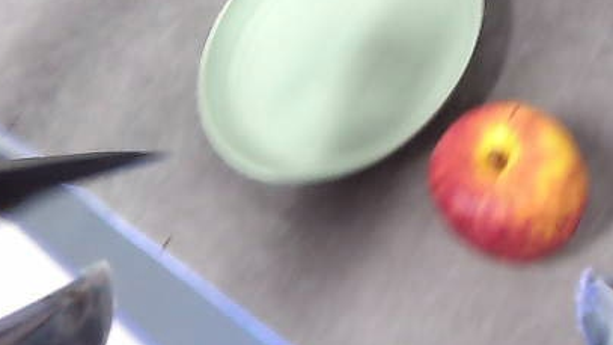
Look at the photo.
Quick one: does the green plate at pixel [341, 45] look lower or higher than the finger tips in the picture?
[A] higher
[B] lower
A
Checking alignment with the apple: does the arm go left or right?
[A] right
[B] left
A
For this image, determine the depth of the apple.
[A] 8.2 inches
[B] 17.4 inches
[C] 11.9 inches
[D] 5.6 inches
C
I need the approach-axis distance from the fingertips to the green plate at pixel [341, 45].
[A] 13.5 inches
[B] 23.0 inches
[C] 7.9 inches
A
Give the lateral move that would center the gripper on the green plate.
left 0.2 inches
